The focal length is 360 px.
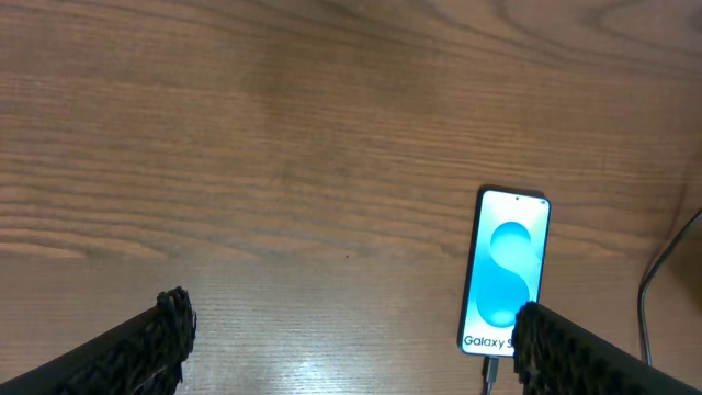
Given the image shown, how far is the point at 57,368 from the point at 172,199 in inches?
10.12

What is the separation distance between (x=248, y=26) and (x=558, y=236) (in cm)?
35.9

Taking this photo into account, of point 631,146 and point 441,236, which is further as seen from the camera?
point 631,146

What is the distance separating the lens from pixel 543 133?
359mm

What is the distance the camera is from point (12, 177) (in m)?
0.275

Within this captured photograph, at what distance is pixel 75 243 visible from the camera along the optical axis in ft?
0.927

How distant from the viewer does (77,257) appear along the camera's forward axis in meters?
0.283

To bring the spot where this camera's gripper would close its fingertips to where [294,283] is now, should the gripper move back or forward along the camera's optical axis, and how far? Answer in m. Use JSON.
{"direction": "forward", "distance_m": 0.219}

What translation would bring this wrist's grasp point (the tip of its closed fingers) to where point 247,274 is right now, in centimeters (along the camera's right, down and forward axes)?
(-9.0, 3.2, 21.1)

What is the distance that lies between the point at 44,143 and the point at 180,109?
106 millimetres

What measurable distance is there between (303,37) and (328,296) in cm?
23.2

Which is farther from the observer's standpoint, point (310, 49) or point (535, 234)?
point (535, 234)

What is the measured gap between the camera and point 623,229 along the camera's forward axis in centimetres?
37.6

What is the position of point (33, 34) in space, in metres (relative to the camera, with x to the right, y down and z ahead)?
(-0.252, -0.128, 0.278)

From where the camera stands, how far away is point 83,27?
28.4 centimetres

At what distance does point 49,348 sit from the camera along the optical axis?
0.279m

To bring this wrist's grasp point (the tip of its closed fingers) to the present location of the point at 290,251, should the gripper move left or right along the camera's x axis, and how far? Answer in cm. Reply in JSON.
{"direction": "left", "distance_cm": 5.5}

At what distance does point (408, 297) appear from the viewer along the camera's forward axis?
33.3 centimetres

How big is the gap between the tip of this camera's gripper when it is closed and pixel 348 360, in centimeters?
25.4

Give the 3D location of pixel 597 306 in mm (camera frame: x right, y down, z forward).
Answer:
(256, 114, 370)

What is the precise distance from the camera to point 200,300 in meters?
0.300

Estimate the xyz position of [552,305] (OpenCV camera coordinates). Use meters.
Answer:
(0.202, 0.110, 0.361)

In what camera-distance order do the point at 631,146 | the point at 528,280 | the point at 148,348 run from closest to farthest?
the point at 148,348, the point at 528,280, the point at 631,146

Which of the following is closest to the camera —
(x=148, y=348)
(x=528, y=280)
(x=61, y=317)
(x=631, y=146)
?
(x=148, y=348)

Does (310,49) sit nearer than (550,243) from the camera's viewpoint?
Yes

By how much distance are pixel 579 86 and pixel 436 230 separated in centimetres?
21.7

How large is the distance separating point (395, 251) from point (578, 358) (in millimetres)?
259
